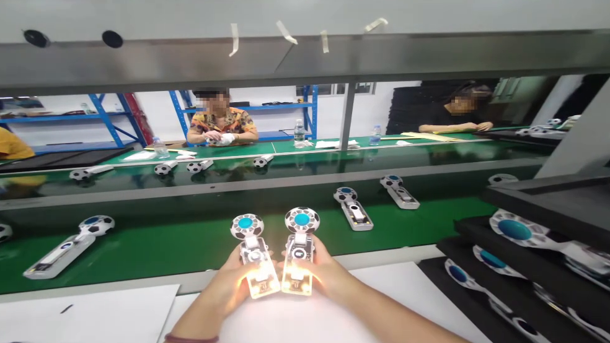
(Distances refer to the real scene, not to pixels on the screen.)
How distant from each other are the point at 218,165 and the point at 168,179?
315 millimetres

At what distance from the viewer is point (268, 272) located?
1.037ft

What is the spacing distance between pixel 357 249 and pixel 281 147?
990 mm

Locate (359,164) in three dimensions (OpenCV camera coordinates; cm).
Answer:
(36.8, -6.3, 140.7)

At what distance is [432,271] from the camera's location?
36.7 centimetres

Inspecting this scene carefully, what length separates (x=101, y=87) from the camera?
1.39 m

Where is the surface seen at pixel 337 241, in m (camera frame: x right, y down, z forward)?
(0.071, 0.212, 0.461)

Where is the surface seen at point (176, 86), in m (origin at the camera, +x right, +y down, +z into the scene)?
(-0.870, -0.768, 1.208)

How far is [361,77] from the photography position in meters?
0.99

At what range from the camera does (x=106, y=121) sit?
261.3 cm

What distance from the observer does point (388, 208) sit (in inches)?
23.27

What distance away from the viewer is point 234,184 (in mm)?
746

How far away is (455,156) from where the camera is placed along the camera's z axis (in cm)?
210.3

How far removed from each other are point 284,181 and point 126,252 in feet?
1.76

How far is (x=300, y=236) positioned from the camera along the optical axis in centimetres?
35.8
